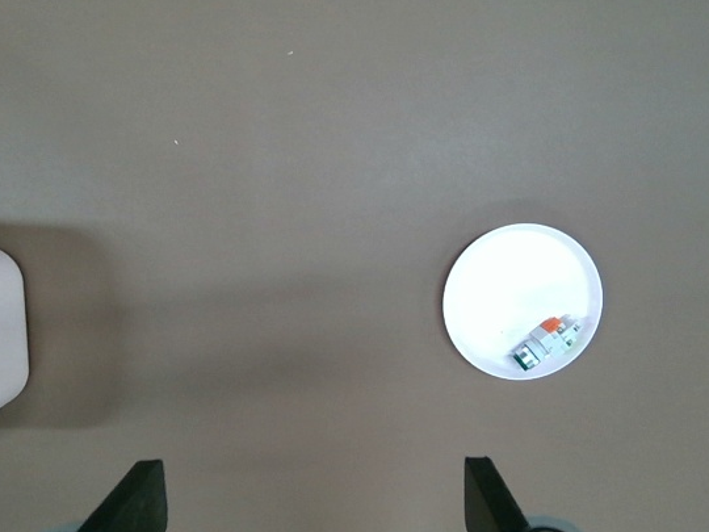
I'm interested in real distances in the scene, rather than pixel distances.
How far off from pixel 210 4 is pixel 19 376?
1.593 feet

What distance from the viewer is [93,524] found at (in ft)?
0.37

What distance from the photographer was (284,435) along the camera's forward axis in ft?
2.07

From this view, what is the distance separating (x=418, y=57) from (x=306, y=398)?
0.42m

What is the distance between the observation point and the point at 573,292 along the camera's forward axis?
1.981ft

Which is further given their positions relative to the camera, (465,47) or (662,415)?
(662,415)

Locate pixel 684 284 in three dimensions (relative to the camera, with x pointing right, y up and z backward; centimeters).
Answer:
(39.3, -2.2, -60.3)

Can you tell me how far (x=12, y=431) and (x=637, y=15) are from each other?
90.4cm

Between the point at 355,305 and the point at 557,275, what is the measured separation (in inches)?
9.53

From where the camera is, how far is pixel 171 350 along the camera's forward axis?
2.042 ft

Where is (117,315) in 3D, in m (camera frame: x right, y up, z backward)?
(-0.292, -0.062, -0.619)

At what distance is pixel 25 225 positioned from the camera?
1.994 feet

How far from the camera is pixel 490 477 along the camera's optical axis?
5.13 inches

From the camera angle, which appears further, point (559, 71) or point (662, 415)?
point (662, 415)

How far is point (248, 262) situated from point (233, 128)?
157mm

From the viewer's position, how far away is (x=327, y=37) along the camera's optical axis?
580 millimetres

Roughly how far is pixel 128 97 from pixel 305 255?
275 millimetres

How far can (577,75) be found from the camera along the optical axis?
580mm

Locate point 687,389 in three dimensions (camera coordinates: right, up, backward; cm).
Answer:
(40.8, -15.2, -61.8)

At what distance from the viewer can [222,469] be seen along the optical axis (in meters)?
0.64
